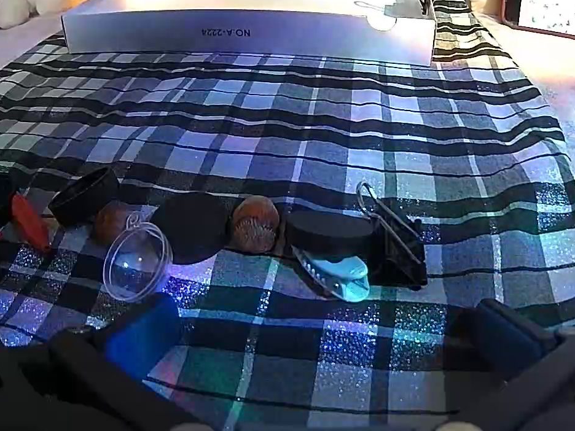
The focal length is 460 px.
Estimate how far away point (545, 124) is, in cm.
23.4
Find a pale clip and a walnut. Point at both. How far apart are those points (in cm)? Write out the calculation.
Pale clip: at (335, 273), depth ~ 15.9 cm
Walnut: at (255, 223), depth ~ 17.4 cm
Difference in the image plane ~ 3.4 cm
Depth difference = 17.4 - 15.9 = 1.5 cm
Straight-line distance = sqrt(difference in the image plane**2 + depth difference**2) = sqrt(3.4**2 + 1.5**2) = 3.7 cm
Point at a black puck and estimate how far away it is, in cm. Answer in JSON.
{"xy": [330, 233], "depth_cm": 16.3}
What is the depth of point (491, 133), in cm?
24.6
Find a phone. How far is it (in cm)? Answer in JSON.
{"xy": [572, 0], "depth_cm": 38.9}
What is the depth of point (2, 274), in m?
0.162
